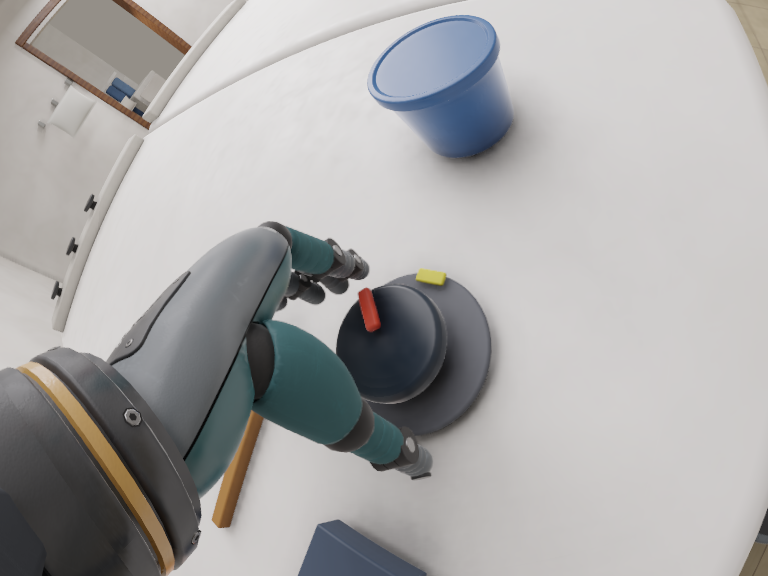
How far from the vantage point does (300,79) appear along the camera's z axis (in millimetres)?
479

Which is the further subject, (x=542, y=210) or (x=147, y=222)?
(x=147, y=222)

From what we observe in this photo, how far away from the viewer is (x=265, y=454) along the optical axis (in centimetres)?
26.9

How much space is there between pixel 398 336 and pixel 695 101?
270 mm

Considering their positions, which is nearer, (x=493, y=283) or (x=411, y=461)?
(x=411, y=461)

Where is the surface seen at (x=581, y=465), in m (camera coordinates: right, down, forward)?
(0.102, 0.092, 0.156)

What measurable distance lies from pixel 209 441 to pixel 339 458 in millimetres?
185

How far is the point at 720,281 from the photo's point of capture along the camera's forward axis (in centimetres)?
14.2

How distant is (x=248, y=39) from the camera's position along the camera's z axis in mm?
803

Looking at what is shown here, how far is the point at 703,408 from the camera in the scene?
129mm

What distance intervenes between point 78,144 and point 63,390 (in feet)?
11.001

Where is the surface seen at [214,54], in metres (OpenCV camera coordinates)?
(-0.585, -0.806, 0.995)

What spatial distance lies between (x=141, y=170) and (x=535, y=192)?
1.104 meters

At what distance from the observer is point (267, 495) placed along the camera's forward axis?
254 mm

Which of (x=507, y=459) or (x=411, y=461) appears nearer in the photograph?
(x=411, y=461)

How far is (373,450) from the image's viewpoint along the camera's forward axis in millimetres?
129

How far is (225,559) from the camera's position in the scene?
25.3cm

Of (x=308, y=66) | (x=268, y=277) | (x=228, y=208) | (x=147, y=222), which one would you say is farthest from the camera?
(x=147, y=222)

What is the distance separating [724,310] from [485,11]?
0.378 m

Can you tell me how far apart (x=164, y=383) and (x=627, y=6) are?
434mm

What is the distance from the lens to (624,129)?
0.199 metres

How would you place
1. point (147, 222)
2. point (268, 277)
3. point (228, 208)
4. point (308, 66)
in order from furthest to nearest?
point (147, 222), point (308, 66), point (228, 208), point (268, 277)

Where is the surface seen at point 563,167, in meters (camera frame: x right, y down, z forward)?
(0.121, -0.081, 0.218)
